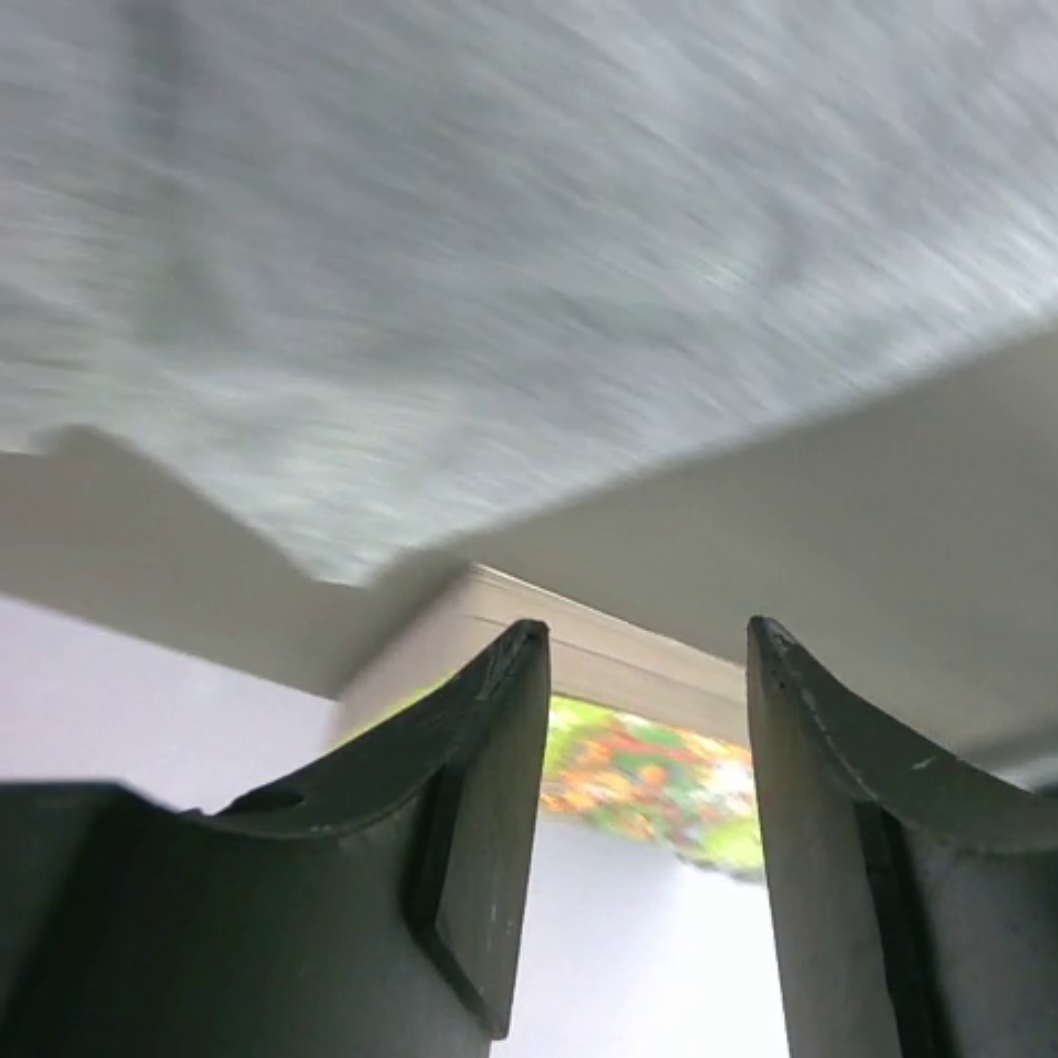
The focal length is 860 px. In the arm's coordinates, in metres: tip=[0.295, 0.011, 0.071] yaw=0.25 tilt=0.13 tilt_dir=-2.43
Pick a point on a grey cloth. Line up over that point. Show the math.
Grey cloth: at (411, 270)
Where the gripper would land: (677, 397)
Offset right in the image ≈ -0.051 m
Offset up in the image ≈ 0.032 m
Image right, in the arm's axes = (cos(yaw), sin(yaw)) = (cos(0.25), sin(0.25)) = (0.969, 0.247)
Image up, in the arm's axes = (-sin(yaw), cos(yaw)) = (-0.247, 0.969)
Move = offset right · image right + offset up · image up = -0.051 · (0.969, 0.247) + 0.032 · (-0.247, 0.969) = (-0.057, 0.018) m
Goal = tip + move = (0.295, 0.011) + (-0.057, 0.018) = (0.238, 0.029) m
Length of the move = √((-0.057)² + 0.018²) = 0.060 m
Lined up before the move (within 0.02 m)? 0.060 ≥ 0.02, so no
